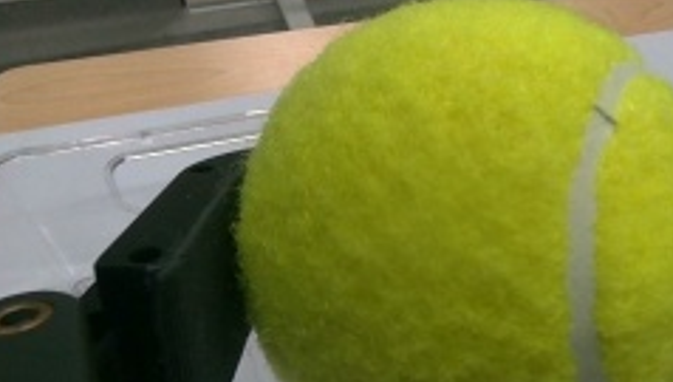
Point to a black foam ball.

I can't answer that: there isn't a black foam ball in the photo.

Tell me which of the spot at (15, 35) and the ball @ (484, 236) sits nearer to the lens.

the ball @ (484, 236)

